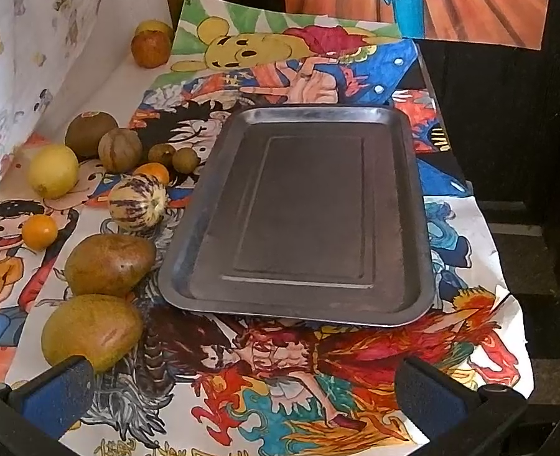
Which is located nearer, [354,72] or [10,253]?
[10,253]

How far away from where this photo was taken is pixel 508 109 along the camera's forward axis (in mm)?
1014

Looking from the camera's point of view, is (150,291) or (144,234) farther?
(144,234)

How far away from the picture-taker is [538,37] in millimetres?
873

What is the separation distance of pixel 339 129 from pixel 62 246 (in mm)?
312

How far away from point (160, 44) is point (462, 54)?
66.1 centimetres

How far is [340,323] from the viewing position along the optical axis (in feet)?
0.99

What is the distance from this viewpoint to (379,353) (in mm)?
298

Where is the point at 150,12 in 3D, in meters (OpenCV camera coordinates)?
(-0.219, -0.381, 0.734)

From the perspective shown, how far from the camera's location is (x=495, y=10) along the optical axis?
2.796ft

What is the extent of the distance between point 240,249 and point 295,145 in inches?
6.25

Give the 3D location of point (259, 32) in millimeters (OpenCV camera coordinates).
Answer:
(-30, -328, 733)

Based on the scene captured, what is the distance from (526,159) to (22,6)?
1.16 m

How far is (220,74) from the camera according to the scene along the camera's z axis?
59.5cm

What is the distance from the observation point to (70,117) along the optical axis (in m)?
0.59

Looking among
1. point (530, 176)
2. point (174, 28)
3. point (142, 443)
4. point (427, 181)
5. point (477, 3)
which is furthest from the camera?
point (530, 176)

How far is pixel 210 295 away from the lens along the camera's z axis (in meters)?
0.34

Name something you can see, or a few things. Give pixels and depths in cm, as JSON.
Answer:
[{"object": "empty tray", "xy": [294, 218], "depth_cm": 40.2}]
